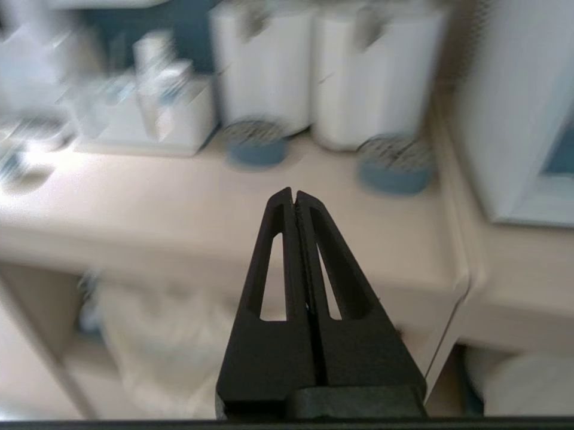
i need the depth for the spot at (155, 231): 57.4 centimetres
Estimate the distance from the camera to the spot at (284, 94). 74.3 centimetres
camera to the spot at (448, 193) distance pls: 60.4 centimetres
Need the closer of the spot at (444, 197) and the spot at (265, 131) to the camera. The spot at (444, 197)
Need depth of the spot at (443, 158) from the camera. 68.6 centimetres
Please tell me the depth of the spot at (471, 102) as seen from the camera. 70.3 centimetres
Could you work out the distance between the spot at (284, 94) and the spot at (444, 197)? 34.3 centimetres
